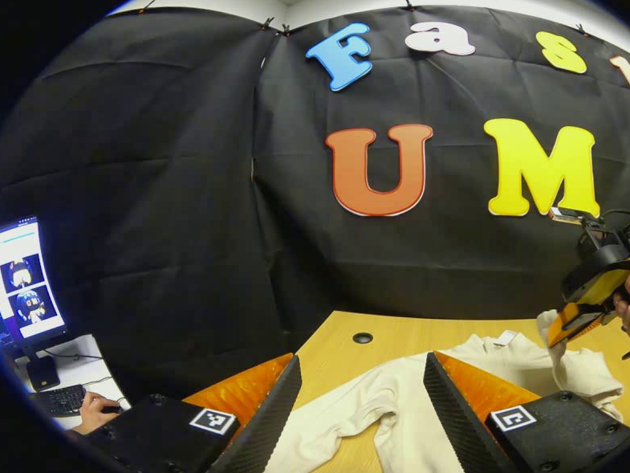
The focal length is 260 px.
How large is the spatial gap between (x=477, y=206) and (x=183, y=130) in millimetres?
869

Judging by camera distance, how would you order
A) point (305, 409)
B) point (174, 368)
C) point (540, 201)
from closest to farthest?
point (305, 409) < point (540, 201) < point (174, 368)

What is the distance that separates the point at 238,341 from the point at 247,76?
1046 millimetres

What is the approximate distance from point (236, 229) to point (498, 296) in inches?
31.84

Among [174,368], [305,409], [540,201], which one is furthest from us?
[174,368]

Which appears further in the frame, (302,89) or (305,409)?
(302,89)

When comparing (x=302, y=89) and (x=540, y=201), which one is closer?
(x=540, y=201)

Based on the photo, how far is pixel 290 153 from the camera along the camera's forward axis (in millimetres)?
767

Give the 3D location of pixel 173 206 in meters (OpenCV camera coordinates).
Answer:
(-0.420, -0.102, 0.672)

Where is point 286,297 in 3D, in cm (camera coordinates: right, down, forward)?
(-10.3, 23.7, 86.8)

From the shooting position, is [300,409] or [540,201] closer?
[300,409]

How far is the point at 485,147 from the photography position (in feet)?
1.686

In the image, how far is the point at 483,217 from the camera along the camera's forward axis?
1.779 feet

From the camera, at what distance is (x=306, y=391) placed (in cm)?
39.9

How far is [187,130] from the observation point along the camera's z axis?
0.658 meters

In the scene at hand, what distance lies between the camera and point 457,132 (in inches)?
21.65

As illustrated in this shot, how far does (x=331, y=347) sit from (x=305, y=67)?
0.997 metres

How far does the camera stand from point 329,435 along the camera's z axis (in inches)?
10.41

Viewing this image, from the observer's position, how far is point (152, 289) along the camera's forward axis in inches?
25.19

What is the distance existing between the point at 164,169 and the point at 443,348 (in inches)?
36.02

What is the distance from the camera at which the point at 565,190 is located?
0.406 meters

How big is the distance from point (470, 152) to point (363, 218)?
0.359 metres

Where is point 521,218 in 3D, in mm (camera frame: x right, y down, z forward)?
(510, -61, 491)
